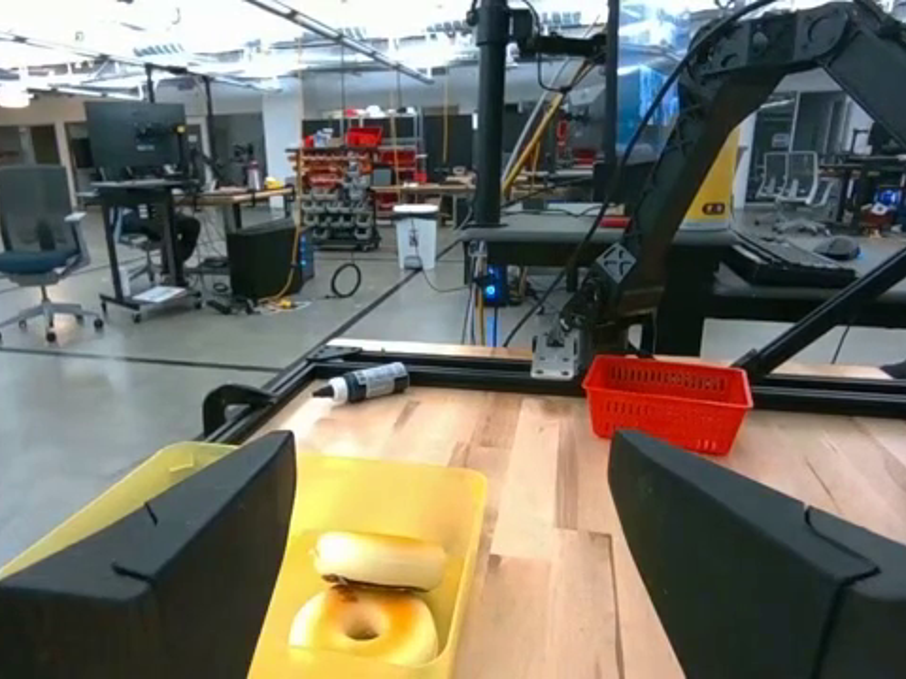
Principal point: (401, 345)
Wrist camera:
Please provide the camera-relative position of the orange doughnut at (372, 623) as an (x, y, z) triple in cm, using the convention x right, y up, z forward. (-1.6, -15.7, 34.4)
